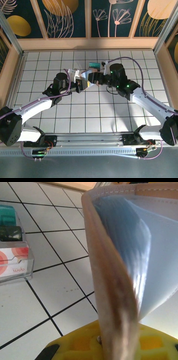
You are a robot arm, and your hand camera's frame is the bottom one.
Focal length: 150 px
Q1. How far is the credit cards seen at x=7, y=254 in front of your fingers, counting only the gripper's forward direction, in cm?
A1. approximately 16.1 cm

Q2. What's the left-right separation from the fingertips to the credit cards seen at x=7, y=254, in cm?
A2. 17.1 cm left

